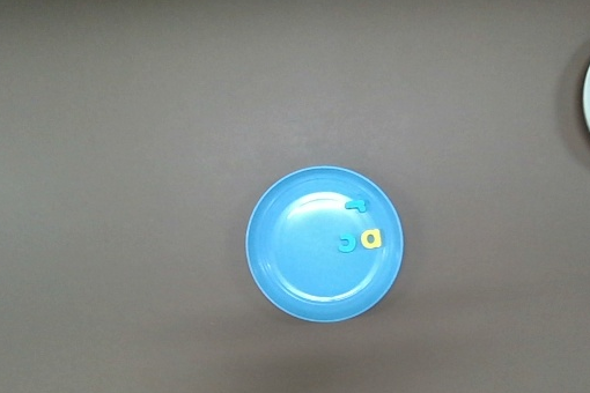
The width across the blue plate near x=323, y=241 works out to 7.8 inches.
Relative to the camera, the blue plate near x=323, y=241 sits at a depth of 23.0 inches.
